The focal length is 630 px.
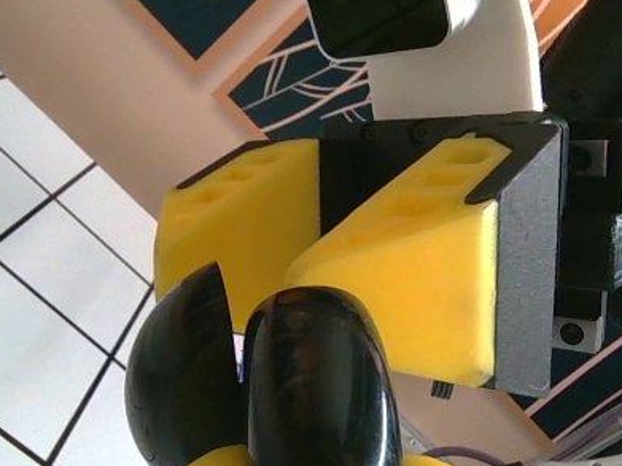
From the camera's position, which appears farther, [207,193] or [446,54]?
[446,54]

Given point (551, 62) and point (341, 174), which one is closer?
point (341, 174)

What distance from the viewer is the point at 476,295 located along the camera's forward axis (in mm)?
108

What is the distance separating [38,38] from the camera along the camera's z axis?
593 mm

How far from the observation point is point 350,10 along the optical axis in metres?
0.17

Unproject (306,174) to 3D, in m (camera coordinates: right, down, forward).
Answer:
(-0.001, -0.015, 0.163)

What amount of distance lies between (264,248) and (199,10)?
0.49 metres

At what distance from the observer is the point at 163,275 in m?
0.13

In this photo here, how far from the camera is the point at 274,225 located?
0.507ft

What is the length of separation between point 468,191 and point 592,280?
60 millimetres

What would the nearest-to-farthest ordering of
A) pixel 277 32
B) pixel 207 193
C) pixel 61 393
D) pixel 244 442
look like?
pixel 244 442
pixel 207 193
pixel 61 393
pixel 277 32

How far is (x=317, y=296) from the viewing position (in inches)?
3.49

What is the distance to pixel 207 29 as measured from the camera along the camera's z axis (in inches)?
23.22

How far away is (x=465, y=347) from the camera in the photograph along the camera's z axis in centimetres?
10.9

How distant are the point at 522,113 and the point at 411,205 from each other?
0.06 m

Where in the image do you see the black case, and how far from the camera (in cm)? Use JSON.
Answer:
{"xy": [311, 427], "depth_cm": 7.3}

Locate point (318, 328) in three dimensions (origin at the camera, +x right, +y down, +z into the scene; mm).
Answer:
(1, 12, 82)

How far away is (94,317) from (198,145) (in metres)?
0.26
